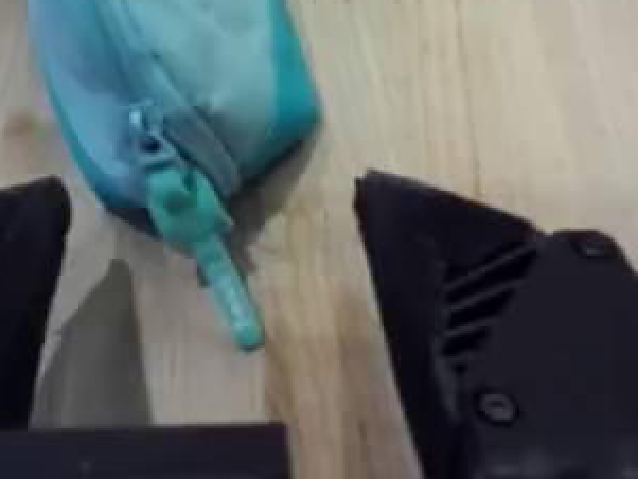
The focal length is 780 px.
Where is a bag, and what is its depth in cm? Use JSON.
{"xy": [181, 87], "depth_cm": 18.8}
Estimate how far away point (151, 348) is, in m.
0.220
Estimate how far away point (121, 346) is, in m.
0.223
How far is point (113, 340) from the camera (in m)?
0.225
